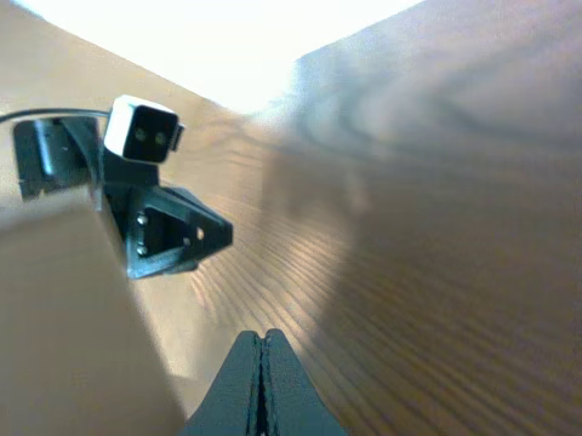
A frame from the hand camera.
(1) When you look at this photo, can you tell me which of the two, the surface at (477, 195) or the surface at (342, 274), is positioned farther away from the camera that took it?
Solution: Looks like the surface at (342, 274).
(2) How far off is the surface at (13, 50) from whoever took this picture?
Solution: That's 70 cm.
(3) Ranking the surface at (166, 44) and the surface at (138, 270) by distance from the camera, which comes out farther?
Solution: The surface at (166, 44) is further.
(4) Work out which of the surface at (321, 350) and the surface at (577, 179) is closer to the camera.
Solution: The surface at (577, 179) is closer to the camera.
(5) Estimate, in the real 3D scene, the distance from the surface at (166, 44) to the surface at (577, 179).
Solution: About 69 cm, straight-line.
